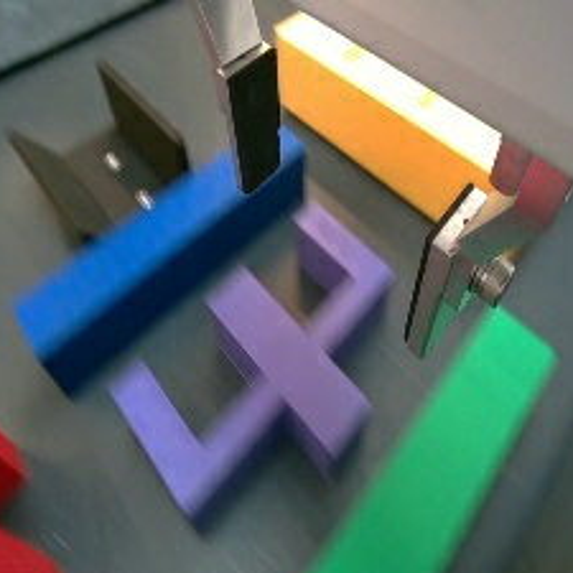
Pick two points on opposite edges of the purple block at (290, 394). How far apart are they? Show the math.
Physical size ≈ 10.0 cm
Endpoints: (209, 306), (343, 452)
Size in pixels = √((343 - 209)² + (452 - 306)²) = 198 px
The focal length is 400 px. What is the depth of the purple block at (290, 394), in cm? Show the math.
Depth = focal length · physical size / size in pixels = 400 · 10.0 / 198 = 20.2 cm
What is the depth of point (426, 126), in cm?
27.2
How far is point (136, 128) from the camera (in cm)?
32.0
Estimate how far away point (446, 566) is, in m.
0.198
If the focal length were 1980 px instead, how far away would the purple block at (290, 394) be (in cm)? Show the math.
Depth = focal length · physical size / size in pixels = 1980 · 10.0 / 198 = 100.0 cm
